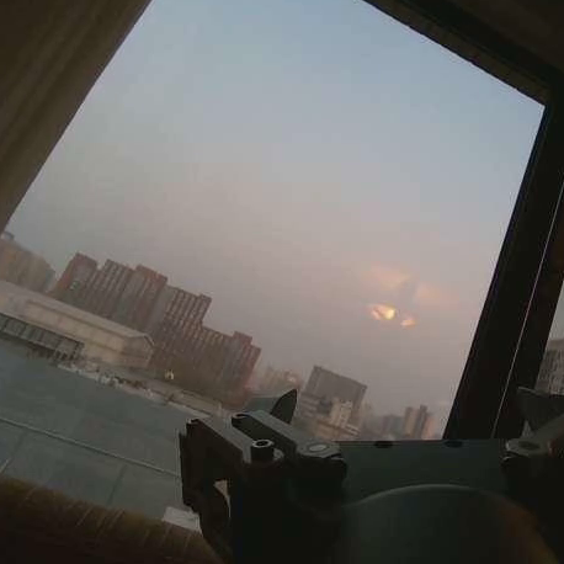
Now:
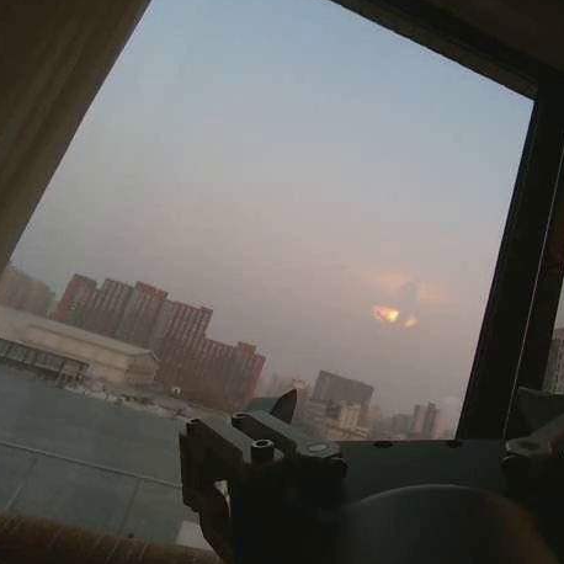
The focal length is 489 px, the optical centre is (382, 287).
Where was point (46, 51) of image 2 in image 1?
[61, 29]
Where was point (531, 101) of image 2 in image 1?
[542, 106]
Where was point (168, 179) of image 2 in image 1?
[174, 164]
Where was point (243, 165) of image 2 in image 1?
[250, 155]
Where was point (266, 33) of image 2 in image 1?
[281, 25]
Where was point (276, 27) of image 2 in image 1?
[292, 20]
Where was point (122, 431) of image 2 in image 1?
[112, 412]
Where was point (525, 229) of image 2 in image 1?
[527, 237]
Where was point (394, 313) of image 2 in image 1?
[391, 311]
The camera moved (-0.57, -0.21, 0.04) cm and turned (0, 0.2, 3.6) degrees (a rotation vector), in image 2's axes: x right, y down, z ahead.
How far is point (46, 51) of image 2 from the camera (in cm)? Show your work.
In image 1: (61, 29)
Lens distortion: small
Without the rotation = (61, 29) rotated by (0, -0.2, -3.6) degrees = (43, 49)
Disparity in x = 43 − 46 = -3 px, too small to triangulate
Depth by eye ≈ 79.7 cm
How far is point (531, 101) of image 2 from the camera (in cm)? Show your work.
In image 1: (542, 106)
Lens distortion: small
Without the rotation = (542, 106) rotated by (0, -0.2, -3.6) degrees = (528, 97)
Disparity in y = 97 − 101 = -4 px, too small to triangulate
Depth by eye ≈ 104.2 cm
